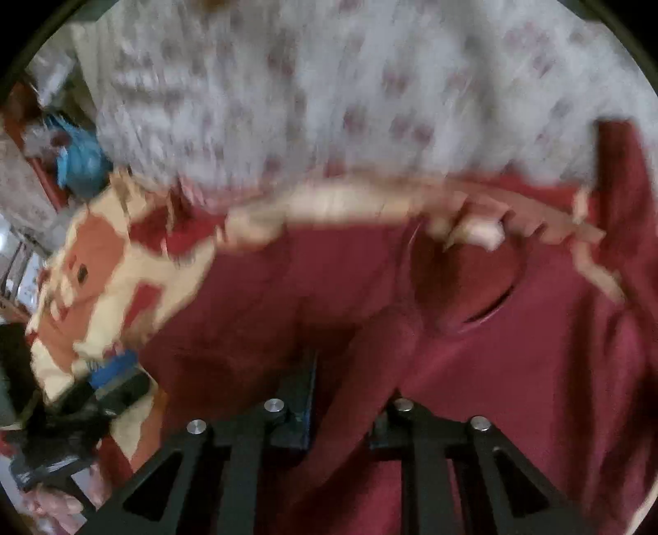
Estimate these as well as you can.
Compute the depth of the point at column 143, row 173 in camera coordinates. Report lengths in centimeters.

About 36.3 cm.

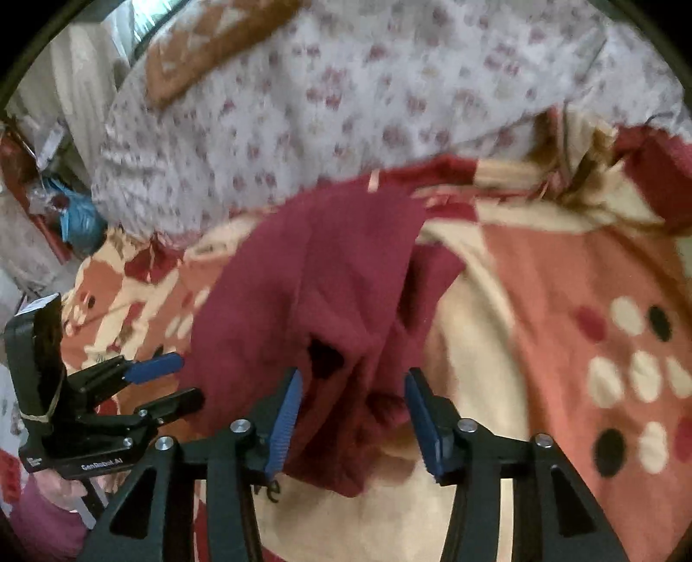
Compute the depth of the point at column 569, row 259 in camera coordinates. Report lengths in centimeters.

About 18.2 cm.

